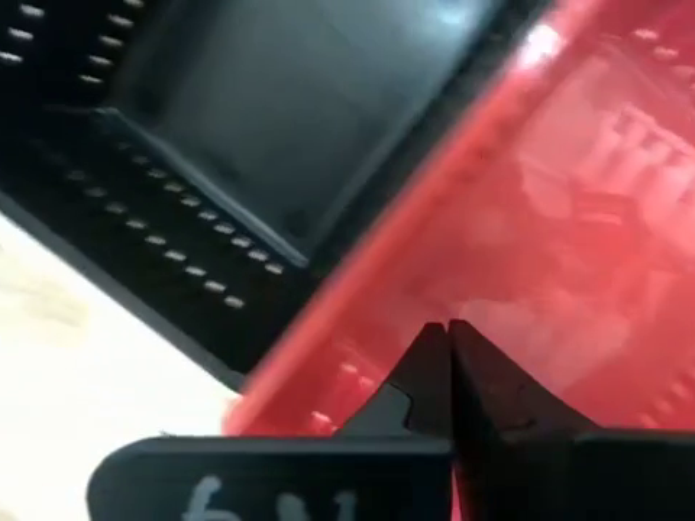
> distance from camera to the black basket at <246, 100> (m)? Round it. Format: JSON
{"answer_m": 0.16}
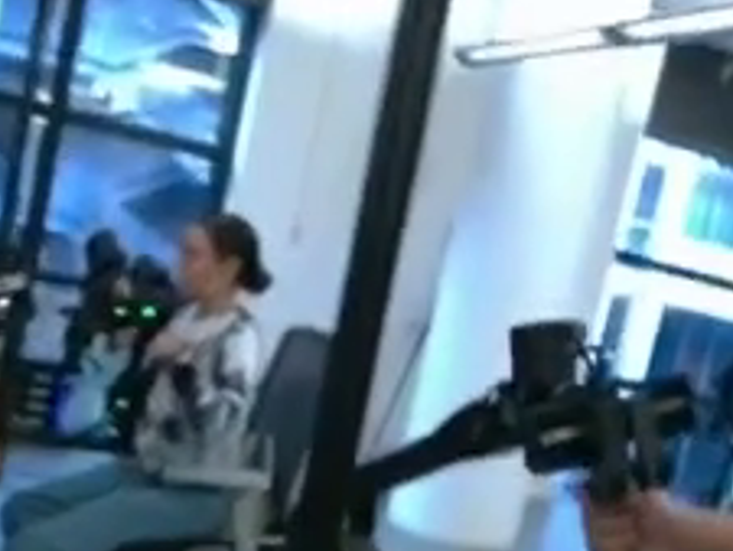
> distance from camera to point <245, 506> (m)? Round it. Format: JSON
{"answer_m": 2.53}
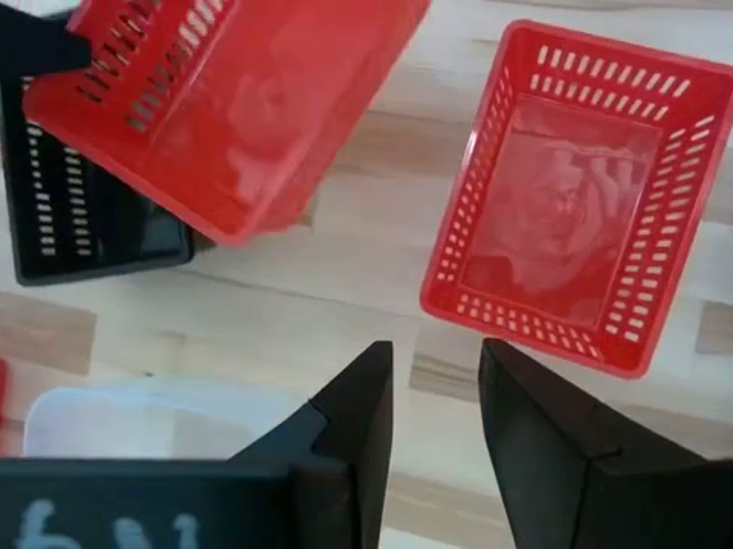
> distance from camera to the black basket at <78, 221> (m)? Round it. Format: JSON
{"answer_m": 0.32}
